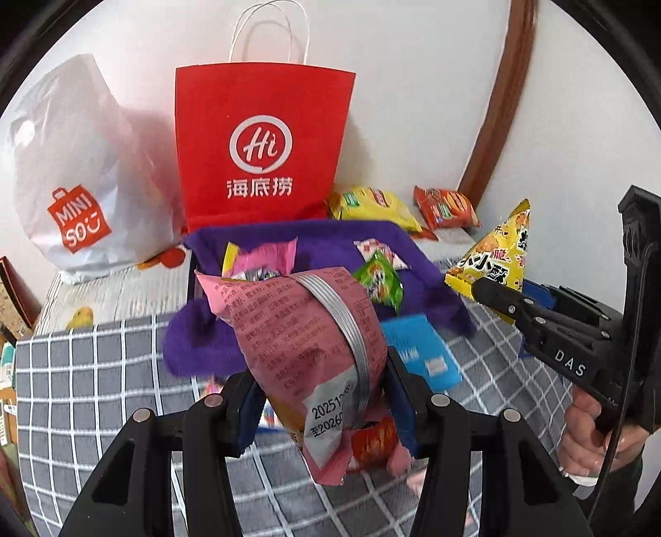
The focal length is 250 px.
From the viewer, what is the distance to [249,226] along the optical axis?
353mm

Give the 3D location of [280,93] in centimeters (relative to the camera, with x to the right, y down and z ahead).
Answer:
(-5.6, -23.8, 24.3)

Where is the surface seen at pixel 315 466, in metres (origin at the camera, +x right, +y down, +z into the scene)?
(-0.004, 0.069, 0.080)

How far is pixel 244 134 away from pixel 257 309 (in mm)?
288

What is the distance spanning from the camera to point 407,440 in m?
0.069

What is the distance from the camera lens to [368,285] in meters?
0.313

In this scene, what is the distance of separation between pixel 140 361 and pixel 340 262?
0.297 m

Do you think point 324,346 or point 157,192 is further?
point 157,192

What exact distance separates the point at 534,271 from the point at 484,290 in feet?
1.739

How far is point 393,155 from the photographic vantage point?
48.9 centimetres

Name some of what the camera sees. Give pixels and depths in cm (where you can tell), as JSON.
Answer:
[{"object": "white MINISO plastic bag", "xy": [83, 177]}, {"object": "red paper bag", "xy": [260, 144], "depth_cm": 28.8}, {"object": "purple plush holder", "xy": [330, 239], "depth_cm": 39.9}, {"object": "pink snack packet", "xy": [305, 330], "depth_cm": 8.1}]

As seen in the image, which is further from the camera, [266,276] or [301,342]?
[266,276]

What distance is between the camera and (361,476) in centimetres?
18.2

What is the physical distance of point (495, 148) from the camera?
48.7 cm

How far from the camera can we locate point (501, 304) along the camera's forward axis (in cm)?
13.7

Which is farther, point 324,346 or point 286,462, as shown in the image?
point 286,462

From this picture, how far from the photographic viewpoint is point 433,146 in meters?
0.498

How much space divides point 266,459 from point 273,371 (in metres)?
0.164
